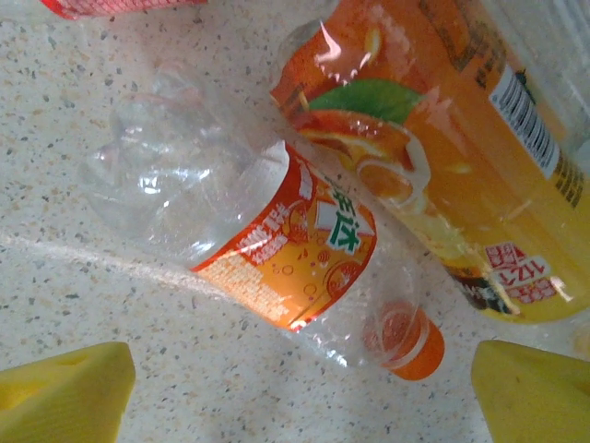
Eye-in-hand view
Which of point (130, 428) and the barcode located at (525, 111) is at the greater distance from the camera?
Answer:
It's point (130, 428).
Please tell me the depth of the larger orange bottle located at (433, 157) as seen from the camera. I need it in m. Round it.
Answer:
I'd say 0.10 m.
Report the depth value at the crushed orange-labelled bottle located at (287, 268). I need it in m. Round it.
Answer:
It's 0.11 m away.
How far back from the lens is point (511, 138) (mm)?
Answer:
Its depth is about 103 mm.
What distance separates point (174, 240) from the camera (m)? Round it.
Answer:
Its depth is about 0.11 m.
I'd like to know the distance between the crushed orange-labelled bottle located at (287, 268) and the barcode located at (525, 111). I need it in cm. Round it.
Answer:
Approximately 9 cm.
